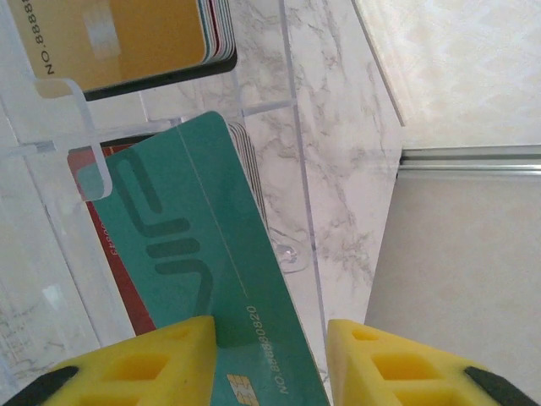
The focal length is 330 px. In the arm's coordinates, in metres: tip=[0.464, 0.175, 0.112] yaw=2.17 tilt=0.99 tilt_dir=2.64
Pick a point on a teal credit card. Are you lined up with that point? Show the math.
Teal credit card: pixel (187, 255)
Going straight down, the gripper lands at: (272, 334)
Gap right in the picture ~ -0.017 m
Gap up in the picture ~ 0.023 m
Picture right, in the arm's axes = (cos(yaw), sin(yaw)) = (cos(2.17), sin(2.17)) = (-0.564, 0.826)
Picture up, in the arm's axes = (-sin(yaw), cos(yaw)) = (-0.826, -0.564)
Move = gap right * picture right + gap up * picture up = -0.017 * (-0.564, 0.826) + 0.023 * (-0.826, -0.564) = (-0.009, -0.027) m
Target = tip + move = (0.464, 0.175) + (-0.009, -0.027) = (0.455, 0.148) m
Distance to move = sqrt((-0.009)**2 + (-0.027)**2) = 0.028 m
Lined up (within 0.02 m)? 0.028 >= 0.02, so no
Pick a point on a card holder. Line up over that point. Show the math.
Card holder: pixel (297, 152)
Going straight down, the gripper lands at: (272, 334)
Gap right in the picture ~ 0.163 m
Gap up in the picture ~ 0.072 m
Picture right, in the arm's axes = (cos(yaw), sin(yaw)) = (cos(2.17), sin(2.17)) = (-0.564, 0.826)
Picture up, in the arm's axes = (-sin(yaw), cos(yaw)) = (-0.826, -0.564)
Move = gap right * picture right + gap up * picture up = 0.163 * (-0.564, 0.826) + 0.072 * (-0.826, -0.564) = (-0.151, 0.094) m
Target = tip + move = (0.464, 0.175) + (-0.151, 0.094) = (0.313, 0.269) m
Distance to move = sqrt((-0.151)**2 + 0.094**2) = 0.178 m
Lined up before the move (within 0.02 m)? 0.178 >= 0.02, so no
